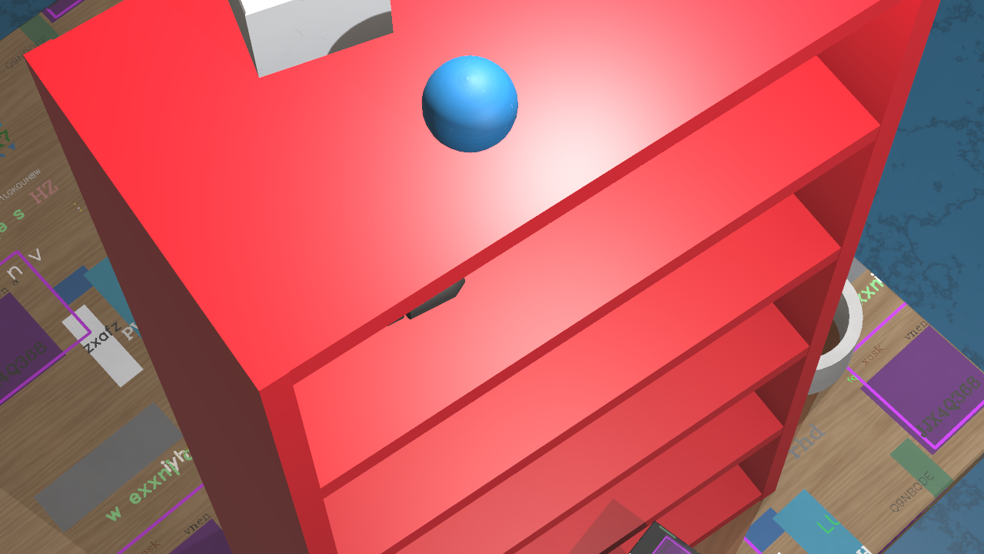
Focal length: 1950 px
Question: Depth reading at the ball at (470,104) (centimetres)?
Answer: 78.6 cm

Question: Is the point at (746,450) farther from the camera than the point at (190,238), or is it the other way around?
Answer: the point at (746,450)

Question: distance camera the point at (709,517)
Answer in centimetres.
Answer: 145.1 cm

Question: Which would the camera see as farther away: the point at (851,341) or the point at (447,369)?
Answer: the point at (851,341)

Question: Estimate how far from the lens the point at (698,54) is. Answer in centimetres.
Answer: 83.8 cm

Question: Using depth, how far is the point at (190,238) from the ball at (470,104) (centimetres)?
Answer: 12.8 cm

